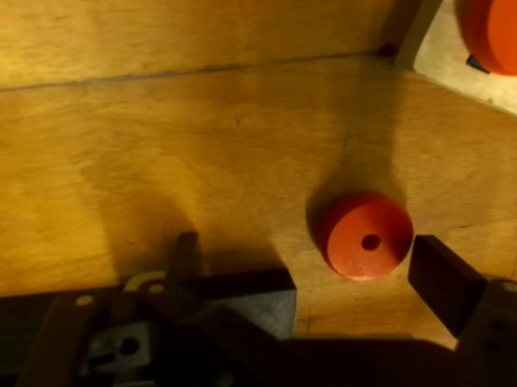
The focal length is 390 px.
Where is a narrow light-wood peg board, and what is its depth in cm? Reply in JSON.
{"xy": [433, 55], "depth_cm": 12.8}
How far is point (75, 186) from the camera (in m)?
0.141
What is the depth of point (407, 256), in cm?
17.1
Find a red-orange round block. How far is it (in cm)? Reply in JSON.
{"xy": [363, 233], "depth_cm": 15.1}
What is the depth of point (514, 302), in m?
0.107
